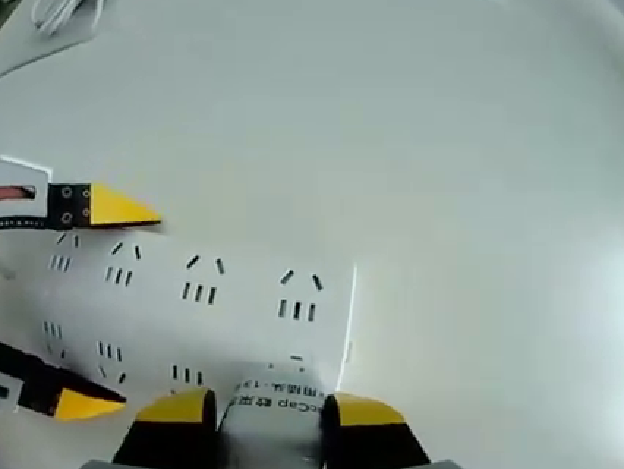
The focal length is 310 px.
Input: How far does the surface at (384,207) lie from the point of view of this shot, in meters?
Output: 0.172 meters, roughly.
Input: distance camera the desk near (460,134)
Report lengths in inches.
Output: The camera is 7.3 inches from the desk near (460,134).
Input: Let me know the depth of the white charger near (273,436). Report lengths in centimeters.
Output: The depth is 8.0 centimeters.
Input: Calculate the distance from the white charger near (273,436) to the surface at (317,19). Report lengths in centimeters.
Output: Just about 26.0 centimeters.
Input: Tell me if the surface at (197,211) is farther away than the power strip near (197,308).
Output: Yes.
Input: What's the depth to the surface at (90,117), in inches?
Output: The surface at (90,117) sits about 7.1 inches away.
